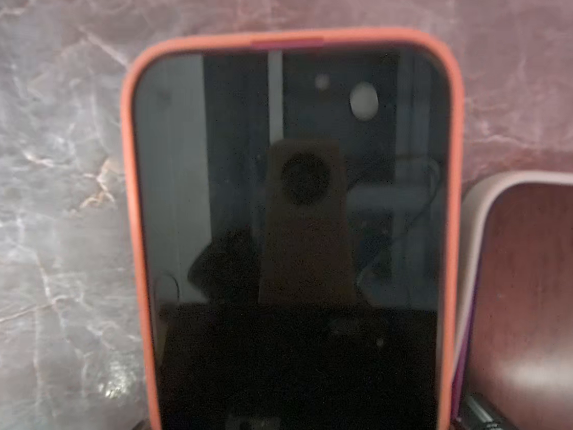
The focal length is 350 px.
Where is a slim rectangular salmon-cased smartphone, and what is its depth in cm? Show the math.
Position in the image: (252, 128)
Endpoints: (138, 293), (456, 290)
Size in the image = √((456 - 138)² + (293 - 290)²) = 318 px
Physical size ≈ 7.5 cm
Depth = focal length × physical size / size in the image = 350 × 7.5 / 318 = 8.3 cm
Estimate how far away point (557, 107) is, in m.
0.096
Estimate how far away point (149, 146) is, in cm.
8.1
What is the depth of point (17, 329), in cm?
9.2
